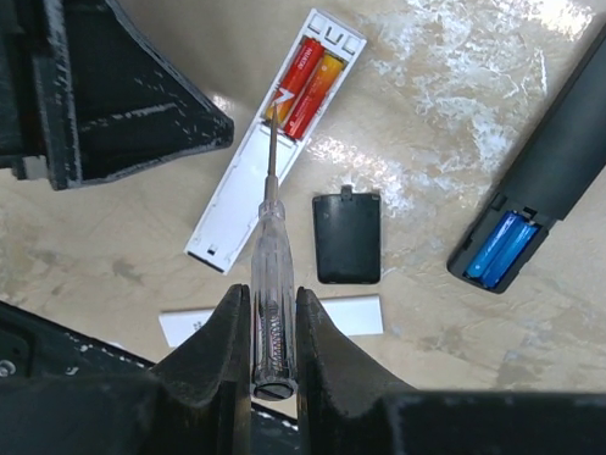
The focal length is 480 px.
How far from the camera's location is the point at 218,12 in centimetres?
24.2

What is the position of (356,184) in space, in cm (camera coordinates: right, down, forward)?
(3.0, -2.4, 27.4)

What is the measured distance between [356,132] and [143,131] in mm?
114

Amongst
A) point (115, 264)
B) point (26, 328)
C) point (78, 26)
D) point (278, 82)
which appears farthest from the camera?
point (26, 328)

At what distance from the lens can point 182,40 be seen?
250mm

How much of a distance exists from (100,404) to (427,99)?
244 millimetres

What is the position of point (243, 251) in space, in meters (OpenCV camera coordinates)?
(-0.038, 0.015, 0.300)

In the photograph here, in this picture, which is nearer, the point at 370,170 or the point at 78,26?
the point at 78,26

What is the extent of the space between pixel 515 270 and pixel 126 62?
22.7 centimetres

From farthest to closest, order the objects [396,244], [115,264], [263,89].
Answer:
[115,264], [396,244], [263,89]

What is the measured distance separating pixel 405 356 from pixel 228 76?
21.0 centimetres

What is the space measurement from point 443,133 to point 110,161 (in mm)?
167

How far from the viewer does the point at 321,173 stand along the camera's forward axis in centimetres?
27.4

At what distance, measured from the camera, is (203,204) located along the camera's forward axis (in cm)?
29.0

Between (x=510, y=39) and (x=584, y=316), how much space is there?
17.2cm

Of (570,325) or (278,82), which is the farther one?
(570,325)

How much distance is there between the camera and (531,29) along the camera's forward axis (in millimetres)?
232

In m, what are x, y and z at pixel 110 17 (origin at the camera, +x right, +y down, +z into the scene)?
(-0.069, -0.075, 0.169)

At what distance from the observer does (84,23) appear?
0.545 ft

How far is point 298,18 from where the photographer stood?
0.788 ft

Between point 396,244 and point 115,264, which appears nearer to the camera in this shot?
point 396,244

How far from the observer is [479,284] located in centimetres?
28.0

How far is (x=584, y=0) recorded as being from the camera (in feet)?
0.74
